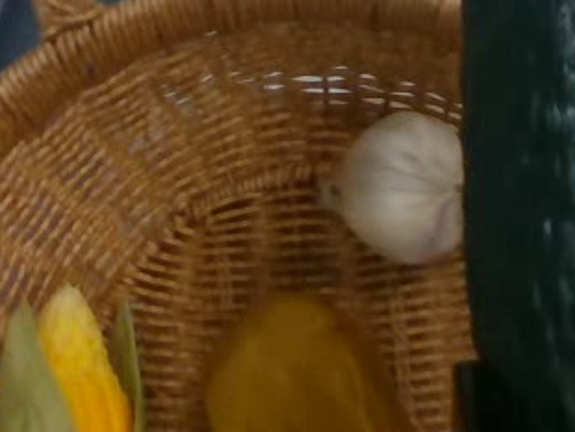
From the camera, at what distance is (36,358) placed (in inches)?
14.09

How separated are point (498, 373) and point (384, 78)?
21.1cm

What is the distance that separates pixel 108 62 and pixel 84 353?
0.093 m

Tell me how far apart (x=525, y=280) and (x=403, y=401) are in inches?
8.59

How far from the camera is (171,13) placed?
1.118ft

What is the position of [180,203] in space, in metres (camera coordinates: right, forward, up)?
(-0.037, 0.392, 0.004)

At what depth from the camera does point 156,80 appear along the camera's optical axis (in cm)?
36.1

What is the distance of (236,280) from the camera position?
0.386 metres

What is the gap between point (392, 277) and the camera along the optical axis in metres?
0.374

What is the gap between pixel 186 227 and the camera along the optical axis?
0.394 metres

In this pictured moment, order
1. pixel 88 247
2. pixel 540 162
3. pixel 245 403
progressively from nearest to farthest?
pixel 540 162, pixel 245 403, pixel 88 247

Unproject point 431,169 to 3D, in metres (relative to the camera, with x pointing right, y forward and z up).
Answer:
(0.044, 0.344, 0.014)

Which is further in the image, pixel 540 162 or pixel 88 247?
pixel 88 247

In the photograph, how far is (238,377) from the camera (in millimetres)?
338

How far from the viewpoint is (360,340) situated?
342 mm

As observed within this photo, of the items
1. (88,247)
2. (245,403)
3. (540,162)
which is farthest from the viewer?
(88,247)

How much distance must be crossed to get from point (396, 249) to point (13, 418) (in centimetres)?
12.7

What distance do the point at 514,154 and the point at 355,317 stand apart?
0.749 ft

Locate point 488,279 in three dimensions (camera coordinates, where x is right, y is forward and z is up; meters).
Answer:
(0.028, 0.153, -0.009)

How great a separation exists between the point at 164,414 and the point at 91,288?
1.95 inches

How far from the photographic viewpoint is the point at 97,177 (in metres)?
0.378
